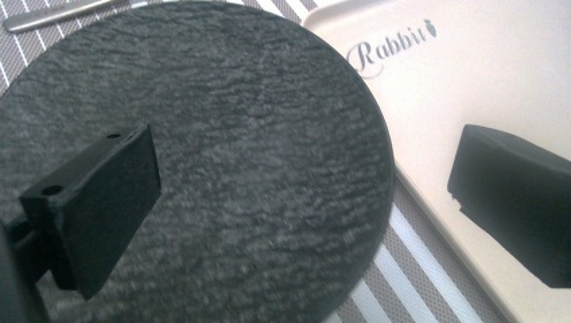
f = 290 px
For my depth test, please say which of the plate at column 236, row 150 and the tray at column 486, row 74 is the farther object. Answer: the tray
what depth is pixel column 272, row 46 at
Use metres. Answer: The depth is 0.195 metres.
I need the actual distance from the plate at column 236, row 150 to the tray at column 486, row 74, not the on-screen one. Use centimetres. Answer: 21.3 centimetres or so.
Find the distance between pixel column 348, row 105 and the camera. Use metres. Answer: Looks like 0.181 metres.
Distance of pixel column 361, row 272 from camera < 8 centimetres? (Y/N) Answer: N
